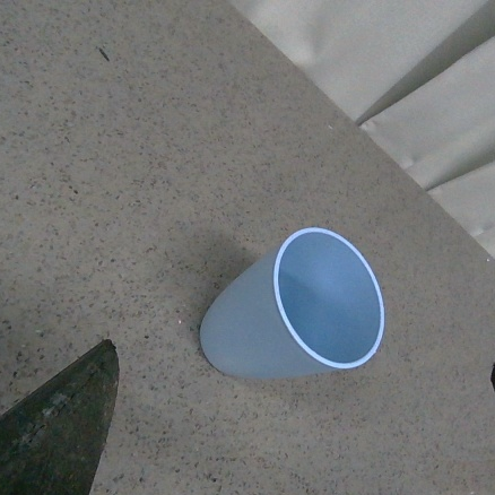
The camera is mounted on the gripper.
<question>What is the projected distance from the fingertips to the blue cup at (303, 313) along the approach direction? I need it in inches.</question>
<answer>roughly 7 in</answer>
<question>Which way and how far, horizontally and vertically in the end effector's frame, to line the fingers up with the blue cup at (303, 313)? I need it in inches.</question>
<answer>1 in right, 4 in down</answer>
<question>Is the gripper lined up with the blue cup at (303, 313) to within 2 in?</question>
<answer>nope</answer>
